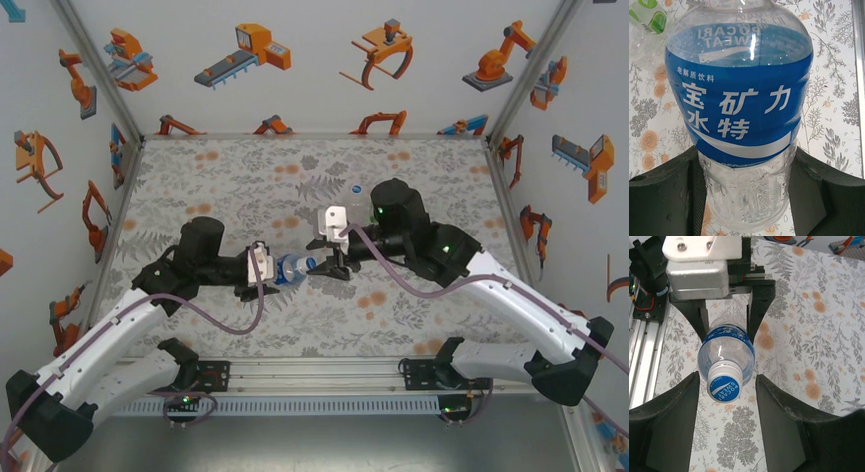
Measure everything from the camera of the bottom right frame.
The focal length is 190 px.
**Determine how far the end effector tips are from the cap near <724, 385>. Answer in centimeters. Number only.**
1.2

